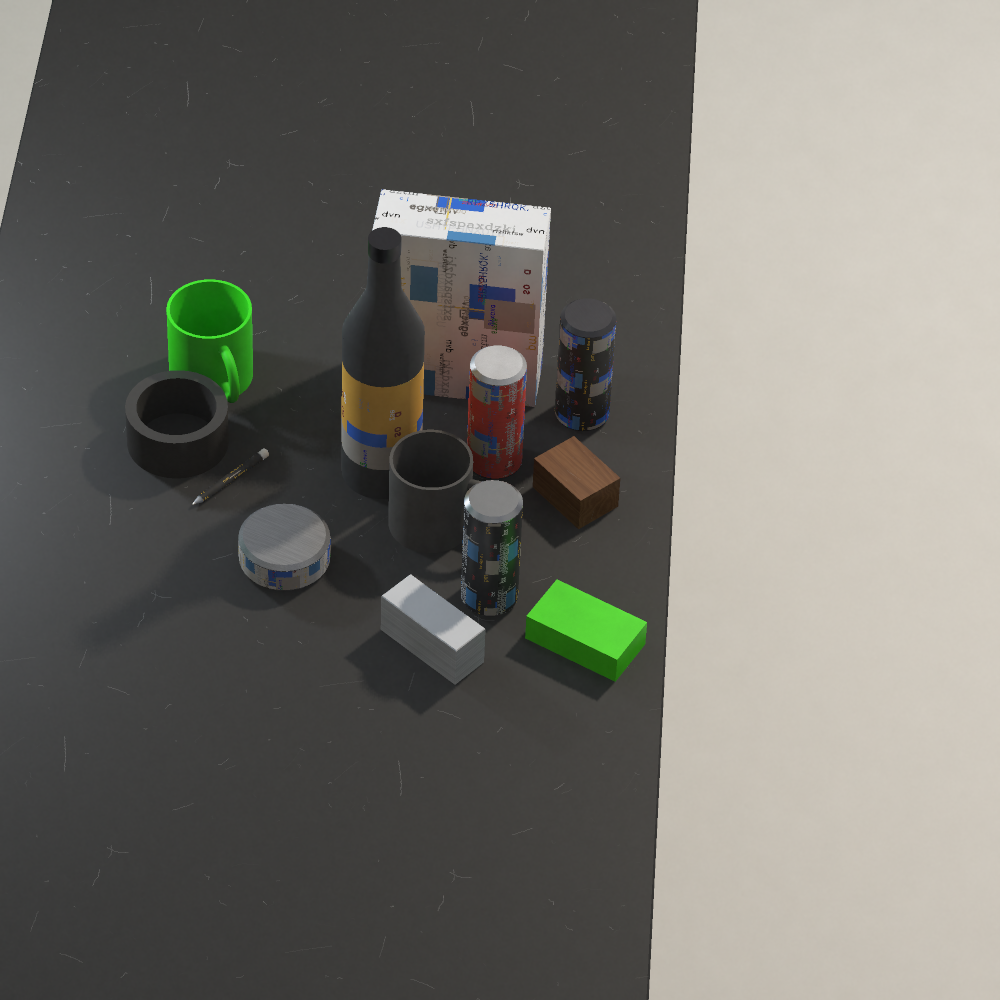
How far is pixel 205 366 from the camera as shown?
3.719 m

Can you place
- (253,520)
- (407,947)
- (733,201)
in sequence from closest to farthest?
(407,947) < (253,520) < (733,201)

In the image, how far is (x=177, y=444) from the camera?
365.2 cm

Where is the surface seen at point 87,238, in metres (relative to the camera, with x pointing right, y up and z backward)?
(-0.415, 0.263, -3.909)

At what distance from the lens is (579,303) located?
367.3cm

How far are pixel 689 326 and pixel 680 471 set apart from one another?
258 millimetres

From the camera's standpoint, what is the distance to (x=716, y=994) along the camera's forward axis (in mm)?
4248

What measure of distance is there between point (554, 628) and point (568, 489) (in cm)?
16.7

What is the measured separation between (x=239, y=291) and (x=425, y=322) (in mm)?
186

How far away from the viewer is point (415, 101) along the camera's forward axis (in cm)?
406.8

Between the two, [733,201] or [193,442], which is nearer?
[193,442]

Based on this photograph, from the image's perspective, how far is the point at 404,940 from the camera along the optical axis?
10.897ft

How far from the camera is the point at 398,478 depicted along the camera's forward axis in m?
3.576

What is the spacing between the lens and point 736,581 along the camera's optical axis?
4.667 m

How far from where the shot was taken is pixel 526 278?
364.2 cm

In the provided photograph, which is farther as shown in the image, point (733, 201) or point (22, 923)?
point (733, 201)

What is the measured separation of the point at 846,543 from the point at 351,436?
4.020ft

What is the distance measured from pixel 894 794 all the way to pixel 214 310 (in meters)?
1.123

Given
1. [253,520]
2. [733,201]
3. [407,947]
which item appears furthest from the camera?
[733,201]

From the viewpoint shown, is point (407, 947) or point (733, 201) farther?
point (733, 201)

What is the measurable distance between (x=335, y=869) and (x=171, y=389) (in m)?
0.577

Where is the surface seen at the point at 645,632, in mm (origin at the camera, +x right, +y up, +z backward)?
(133, -121, -3546)

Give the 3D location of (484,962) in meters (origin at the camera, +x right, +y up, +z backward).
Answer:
(-0.013, -0.394, -3.308)
